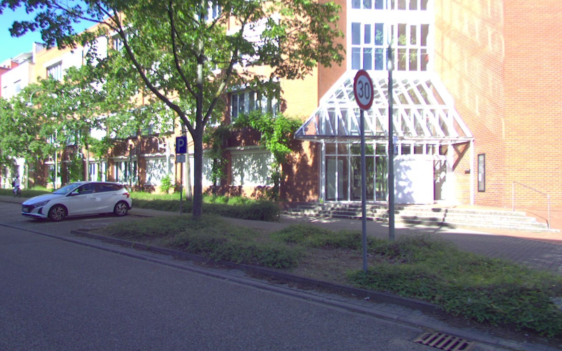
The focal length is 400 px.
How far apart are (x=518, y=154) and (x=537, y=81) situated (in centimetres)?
310

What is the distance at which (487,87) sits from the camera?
60.1 feet

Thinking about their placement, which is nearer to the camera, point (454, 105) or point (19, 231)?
point (19, 231)

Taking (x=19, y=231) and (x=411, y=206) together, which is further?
(x=411, y=206)

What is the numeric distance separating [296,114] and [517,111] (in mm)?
9619

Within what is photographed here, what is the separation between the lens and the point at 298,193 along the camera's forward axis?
20769 millimetres

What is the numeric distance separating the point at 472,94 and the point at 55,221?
18713mm

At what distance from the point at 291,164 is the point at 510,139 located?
9652 mm

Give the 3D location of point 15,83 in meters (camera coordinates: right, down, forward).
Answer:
(-32.95, -11.14, 46.91)

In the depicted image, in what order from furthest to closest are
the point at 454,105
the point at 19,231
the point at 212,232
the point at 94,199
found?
the point at 454,105 > the point at 94,199 > the point at 19,231 > the point at 212,232

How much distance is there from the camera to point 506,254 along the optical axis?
866 centimetres

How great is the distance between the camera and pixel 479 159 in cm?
1896

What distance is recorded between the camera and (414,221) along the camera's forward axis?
15810 millimetres

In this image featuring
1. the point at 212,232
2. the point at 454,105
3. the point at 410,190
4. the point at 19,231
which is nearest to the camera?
the point at 212,232

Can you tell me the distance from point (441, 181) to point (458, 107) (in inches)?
154

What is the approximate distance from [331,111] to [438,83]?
6204 millimetres

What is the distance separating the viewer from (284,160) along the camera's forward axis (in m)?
20.7

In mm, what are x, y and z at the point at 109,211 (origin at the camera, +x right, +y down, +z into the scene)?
(-6889, 1393, 15549)

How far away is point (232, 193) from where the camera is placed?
23839 millimetres

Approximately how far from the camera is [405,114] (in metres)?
20.1

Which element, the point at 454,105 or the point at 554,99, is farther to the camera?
the point at 454,105

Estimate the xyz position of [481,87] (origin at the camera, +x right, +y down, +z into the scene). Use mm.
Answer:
(8945, -3855, 18786)

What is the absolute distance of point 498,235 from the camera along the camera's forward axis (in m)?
11.9
